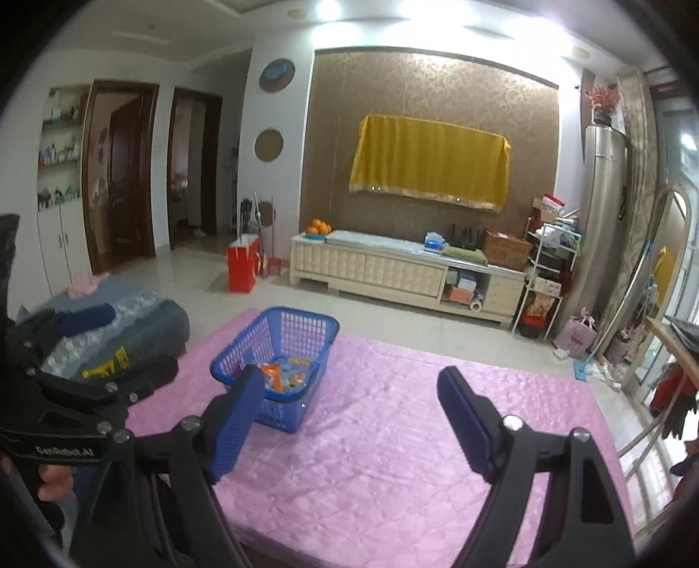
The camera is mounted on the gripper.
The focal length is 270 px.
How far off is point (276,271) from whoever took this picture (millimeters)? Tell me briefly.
Looking through the camera, point (276,271) is about 2247 millimeters away.

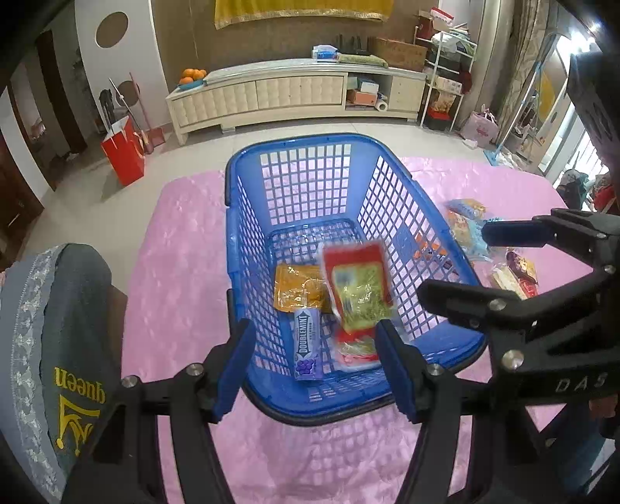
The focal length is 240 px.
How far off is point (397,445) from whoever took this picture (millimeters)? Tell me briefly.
Looking through the camera, point (397,445) is about 181 millimeters away.

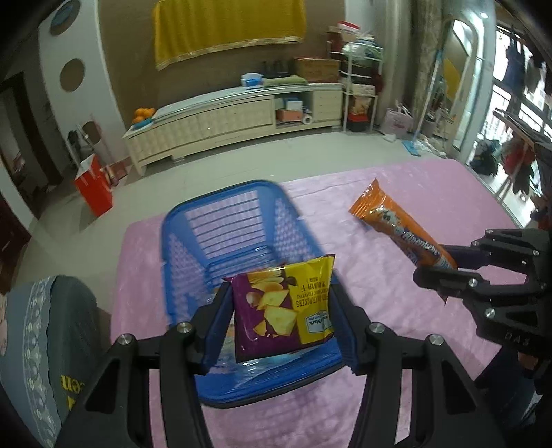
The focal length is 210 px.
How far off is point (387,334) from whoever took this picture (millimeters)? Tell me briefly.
Looking through the camera, point (387,334) is about 65 millimeters away.

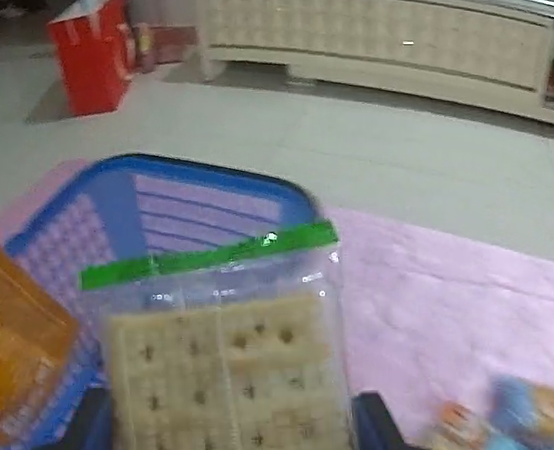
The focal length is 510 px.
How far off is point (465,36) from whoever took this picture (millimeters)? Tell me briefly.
Looking through the camera, point (465,36) is about 1340 millimeters away.

